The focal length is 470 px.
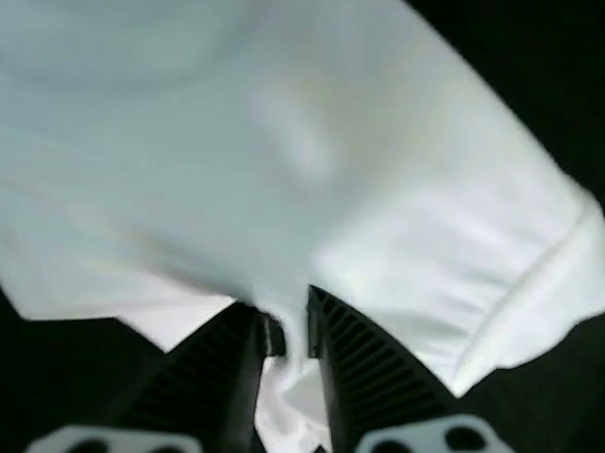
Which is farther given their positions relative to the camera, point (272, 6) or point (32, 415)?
point (32, 415)

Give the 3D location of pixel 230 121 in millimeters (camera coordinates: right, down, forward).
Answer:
(-20, -30, 134)

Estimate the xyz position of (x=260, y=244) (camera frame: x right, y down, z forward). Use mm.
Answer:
(-13, 5, 144)

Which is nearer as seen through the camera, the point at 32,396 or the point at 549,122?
the point at 549,122

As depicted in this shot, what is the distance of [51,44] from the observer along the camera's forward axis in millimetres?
128

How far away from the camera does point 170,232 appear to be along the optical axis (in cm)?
14.2

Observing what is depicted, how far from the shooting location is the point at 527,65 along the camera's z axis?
4.88 inches

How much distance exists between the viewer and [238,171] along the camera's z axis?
0.139 meters

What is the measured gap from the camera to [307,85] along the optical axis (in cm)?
13.1

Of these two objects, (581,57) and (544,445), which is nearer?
(581,57)

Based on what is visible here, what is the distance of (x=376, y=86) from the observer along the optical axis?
0.430 feet

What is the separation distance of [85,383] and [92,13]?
12.2 centimetres

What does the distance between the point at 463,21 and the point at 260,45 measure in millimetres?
54

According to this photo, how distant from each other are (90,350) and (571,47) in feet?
0.576

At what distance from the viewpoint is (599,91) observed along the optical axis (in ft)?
0.414

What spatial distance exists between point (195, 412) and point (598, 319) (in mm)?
137

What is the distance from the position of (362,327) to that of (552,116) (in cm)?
8.0

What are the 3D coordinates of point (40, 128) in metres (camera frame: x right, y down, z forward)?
(-0.072, -0.027, 0.133)

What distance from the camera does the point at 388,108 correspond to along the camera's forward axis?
0.133 meters

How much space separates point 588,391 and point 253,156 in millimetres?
148

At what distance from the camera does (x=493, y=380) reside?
16.7 cm
